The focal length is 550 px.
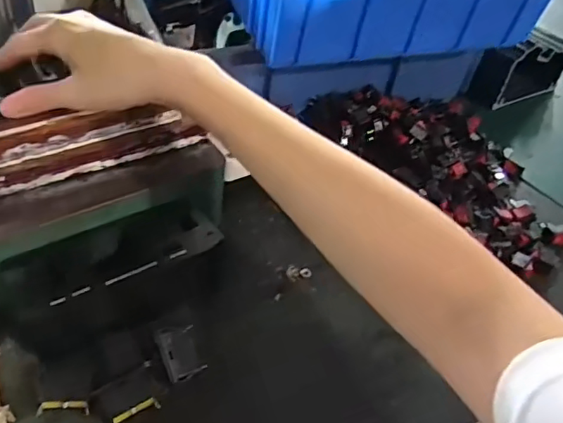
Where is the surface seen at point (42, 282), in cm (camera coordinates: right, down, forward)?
(-15.9, 4.7, 35.8)

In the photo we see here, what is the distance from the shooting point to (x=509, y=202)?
51.4 centimetres

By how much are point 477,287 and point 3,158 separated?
30.5cm

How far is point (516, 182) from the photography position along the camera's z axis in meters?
0.56

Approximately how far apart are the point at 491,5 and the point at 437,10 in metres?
0.05

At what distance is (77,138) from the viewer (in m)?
0.39

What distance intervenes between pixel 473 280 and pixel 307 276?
0.17 metres

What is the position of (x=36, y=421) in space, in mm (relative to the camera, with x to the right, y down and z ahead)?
(-147, 126, 323)

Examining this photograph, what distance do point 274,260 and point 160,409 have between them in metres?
0.15

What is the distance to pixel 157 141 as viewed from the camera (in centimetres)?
42.2

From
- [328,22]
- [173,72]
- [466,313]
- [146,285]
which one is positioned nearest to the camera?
[466,313]

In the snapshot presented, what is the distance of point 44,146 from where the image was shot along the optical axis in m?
0.38

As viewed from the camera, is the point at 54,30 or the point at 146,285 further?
the point at 146,285

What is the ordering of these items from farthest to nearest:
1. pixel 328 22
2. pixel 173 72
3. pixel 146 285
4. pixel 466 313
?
pixel 328 22 > pixel 146 285 > pixel 173 72 > pixel 466 313

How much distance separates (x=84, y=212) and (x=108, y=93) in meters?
0.10

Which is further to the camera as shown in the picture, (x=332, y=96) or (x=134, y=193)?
(x=332, y=96)

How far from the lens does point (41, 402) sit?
0.33 metres

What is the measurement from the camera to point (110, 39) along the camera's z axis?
1.074ft

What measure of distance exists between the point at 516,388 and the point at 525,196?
1.097 feet

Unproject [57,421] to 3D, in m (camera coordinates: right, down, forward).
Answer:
(-0.135, 0.126, 0.325)

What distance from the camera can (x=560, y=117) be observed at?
0.65 metres

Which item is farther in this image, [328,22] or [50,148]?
[328,22]

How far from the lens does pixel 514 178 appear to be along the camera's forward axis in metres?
0.56
